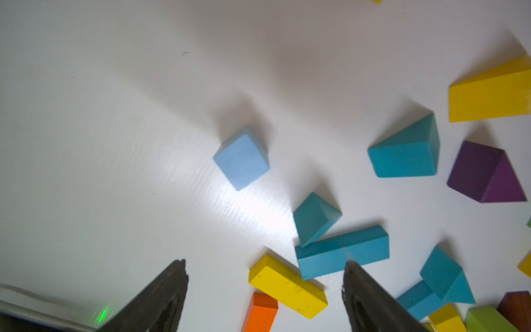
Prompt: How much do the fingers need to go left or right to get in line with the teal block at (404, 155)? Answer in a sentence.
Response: The TCP must translate sideways to align with the teal block at (404, 155), by 107mm right.

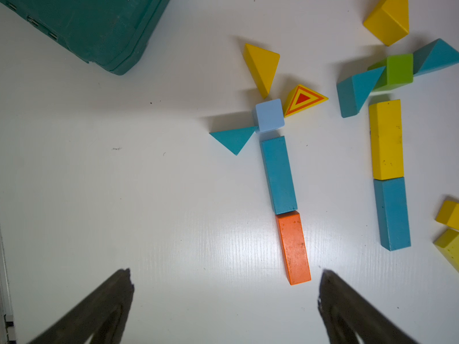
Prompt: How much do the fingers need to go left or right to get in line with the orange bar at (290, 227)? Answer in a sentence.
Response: The TCP must translate sideways to align with the orange bar at (290, 227), by 83mm right.

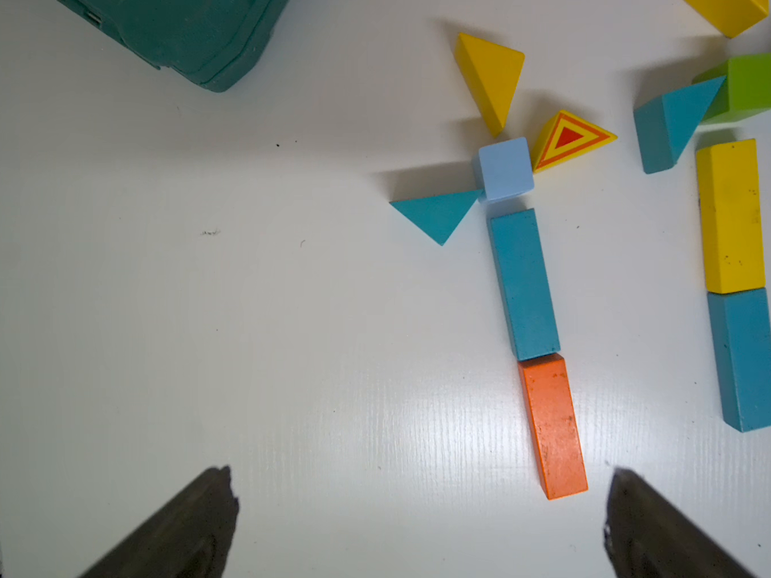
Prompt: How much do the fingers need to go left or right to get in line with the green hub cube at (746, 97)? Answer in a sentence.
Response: The TCP must translate sideways to align with the green hub cube at (746, 97), by 193mm right.

